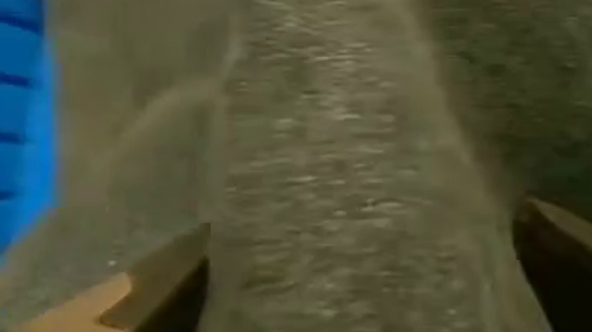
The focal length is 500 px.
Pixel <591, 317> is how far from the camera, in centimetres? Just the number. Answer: 7.7
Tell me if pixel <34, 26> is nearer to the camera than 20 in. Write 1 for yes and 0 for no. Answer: 1
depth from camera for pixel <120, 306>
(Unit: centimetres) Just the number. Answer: 6.4
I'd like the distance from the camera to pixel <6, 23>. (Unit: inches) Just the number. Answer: 10.7
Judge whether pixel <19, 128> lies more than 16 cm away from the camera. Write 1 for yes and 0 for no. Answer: 1
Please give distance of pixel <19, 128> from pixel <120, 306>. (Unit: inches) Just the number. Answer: 10.2
